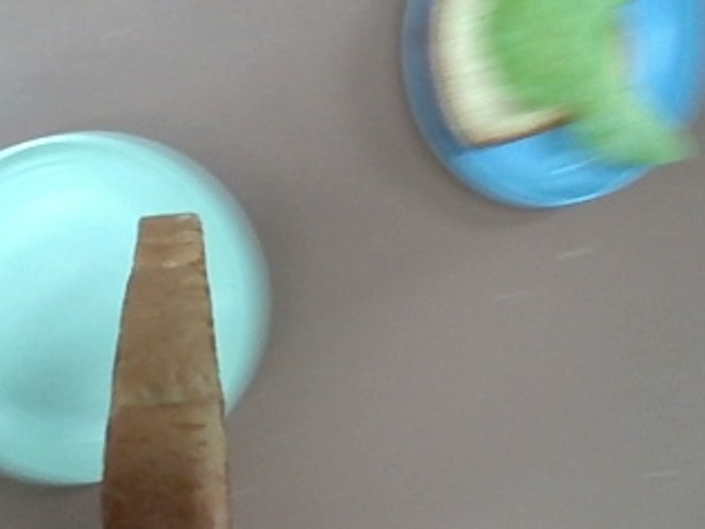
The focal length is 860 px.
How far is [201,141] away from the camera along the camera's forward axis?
1.639 ft

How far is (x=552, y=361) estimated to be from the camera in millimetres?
611

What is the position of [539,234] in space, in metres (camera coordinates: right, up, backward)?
(0.120, 0.018, -0.592)

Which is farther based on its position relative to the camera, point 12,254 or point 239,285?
point 239,285

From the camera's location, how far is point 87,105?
47.3 centimetres

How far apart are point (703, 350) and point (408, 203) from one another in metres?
0.260

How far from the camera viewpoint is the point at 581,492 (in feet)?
2.097

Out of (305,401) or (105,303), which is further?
(305,401)

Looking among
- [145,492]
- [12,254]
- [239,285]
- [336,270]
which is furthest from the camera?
[336,270]

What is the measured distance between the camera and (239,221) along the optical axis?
51.1 cm

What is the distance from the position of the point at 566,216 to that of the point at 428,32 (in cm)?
16.2

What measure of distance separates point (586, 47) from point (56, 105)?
11.76 inches

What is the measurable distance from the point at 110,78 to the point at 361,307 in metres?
0.207

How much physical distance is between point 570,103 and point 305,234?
6.78 inches

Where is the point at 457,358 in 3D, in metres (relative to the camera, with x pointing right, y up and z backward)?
(0.068, -0.064, -0.584)

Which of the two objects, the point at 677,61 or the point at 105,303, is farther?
the point at 677,61

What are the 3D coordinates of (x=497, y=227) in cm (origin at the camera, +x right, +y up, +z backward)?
(9.1, 2.2, -57.9)

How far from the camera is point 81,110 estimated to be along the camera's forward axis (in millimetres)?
472

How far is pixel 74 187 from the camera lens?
0.467 meters

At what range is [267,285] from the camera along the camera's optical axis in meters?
0.527

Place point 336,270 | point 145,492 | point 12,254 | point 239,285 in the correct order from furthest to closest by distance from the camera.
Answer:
point 336,270, point 239,285, point 12,254, point 145,492

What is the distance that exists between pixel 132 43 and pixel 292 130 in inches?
4.12

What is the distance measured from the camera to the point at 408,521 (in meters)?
0.591
